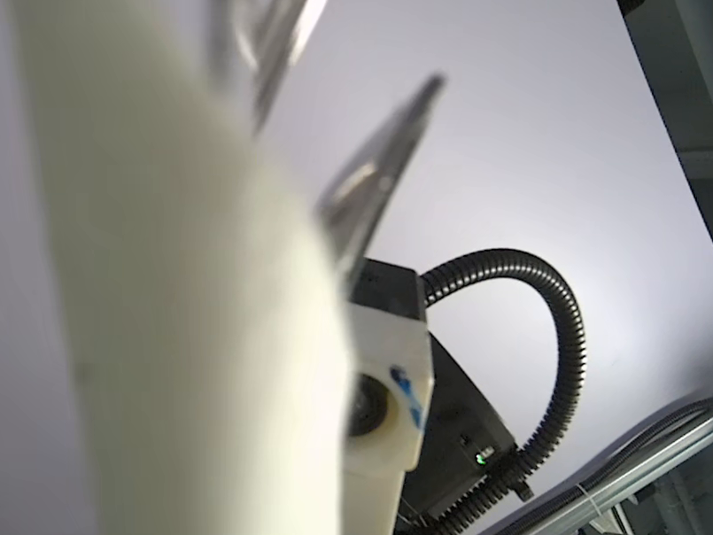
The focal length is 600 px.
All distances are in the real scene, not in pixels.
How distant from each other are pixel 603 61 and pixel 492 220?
0.690ft

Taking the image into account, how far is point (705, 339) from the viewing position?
2.806ft

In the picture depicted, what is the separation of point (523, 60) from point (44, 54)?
0.737 m

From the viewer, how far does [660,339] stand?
2.748 ft

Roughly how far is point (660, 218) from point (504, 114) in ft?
0.783

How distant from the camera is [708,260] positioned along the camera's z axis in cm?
84.2

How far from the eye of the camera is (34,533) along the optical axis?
620 mm

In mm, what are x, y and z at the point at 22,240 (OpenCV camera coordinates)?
(-358, -28, 588)

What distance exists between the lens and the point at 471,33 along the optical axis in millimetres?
712

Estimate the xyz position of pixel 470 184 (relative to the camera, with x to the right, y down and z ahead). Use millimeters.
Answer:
(125, -88, 735)

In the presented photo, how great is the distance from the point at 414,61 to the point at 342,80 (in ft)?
0.273

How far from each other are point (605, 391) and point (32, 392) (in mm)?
699

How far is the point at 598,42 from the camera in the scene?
0.761m

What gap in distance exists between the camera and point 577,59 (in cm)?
75.6

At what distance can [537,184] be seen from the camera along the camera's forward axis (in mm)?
760

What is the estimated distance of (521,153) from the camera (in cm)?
74.9

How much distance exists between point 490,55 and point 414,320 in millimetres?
641

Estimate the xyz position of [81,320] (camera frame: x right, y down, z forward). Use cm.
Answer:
(-3.0, 0.5, 6.0)
